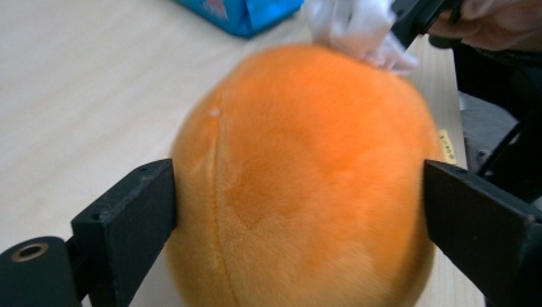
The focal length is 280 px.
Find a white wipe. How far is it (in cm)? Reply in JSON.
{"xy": [350, 23], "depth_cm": 10.6}
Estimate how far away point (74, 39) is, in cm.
23.8
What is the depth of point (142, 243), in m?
0.069
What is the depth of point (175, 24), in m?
0.282
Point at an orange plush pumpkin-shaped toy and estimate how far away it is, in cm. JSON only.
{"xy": [306, 142], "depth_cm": 8.6}
